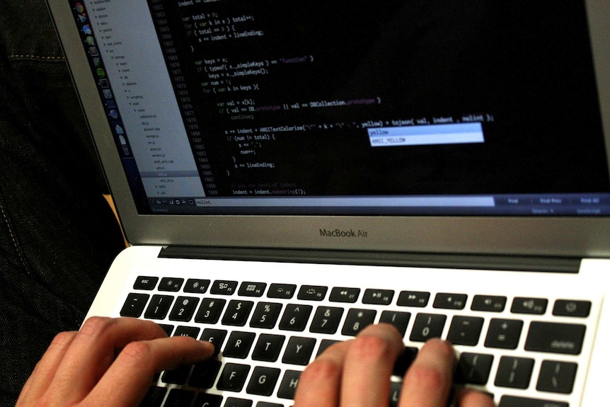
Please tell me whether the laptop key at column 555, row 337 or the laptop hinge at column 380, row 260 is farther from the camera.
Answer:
The laptop hinge
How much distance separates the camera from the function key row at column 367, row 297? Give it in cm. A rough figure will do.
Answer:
51 centimeters
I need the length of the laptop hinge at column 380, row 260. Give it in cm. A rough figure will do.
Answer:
24 centimeters
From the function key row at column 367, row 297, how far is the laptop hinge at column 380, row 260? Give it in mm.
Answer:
31 millimeters
